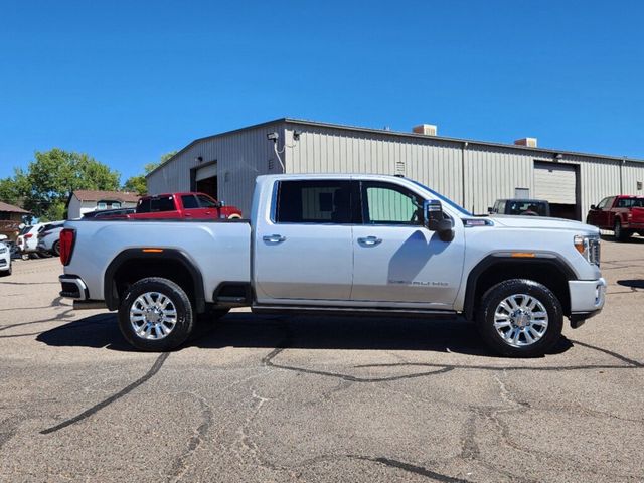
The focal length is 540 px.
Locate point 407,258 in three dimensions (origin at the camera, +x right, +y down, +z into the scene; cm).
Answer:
(90, 17, 564)

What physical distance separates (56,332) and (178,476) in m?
4.96

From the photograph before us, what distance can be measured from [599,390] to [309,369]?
8.42ft

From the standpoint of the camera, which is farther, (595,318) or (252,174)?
(252,174)

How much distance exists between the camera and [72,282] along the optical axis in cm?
605

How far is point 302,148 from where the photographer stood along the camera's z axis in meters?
20.4

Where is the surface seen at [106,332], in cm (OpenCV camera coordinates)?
(-288, 122, 715)

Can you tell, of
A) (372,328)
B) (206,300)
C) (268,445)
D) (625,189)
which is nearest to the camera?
(268,445)

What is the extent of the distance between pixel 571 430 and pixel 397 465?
1.38 meters

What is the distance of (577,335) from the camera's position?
6.69 m

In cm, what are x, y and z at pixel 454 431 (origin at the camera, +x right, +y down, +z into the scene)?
(92, 131, 371)

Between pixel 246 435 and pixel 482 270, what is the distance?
3.11 metres

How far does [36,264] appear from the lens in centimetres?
1986

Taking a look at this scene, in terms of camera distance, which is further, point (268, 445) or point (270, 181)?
point (270, 181)

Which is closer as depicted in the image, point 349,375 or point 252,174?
point 349,375

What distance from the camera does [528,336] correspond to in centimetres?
557

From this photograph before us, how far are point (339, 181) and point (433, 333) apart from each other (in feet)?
7.96

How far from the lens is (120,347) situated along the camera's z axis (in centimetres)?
625

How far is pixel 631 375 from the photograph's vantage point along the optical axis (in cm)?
496

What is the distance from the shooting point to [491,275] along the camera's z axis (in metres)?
5.88

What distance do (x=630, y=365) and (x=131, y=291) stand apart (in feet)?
17.2

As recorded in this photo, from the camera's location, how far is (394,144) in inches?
902

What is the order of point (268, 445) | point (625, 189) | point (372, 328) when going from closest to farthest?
point (268, 445)
point (372, 328)
point (625, 189)
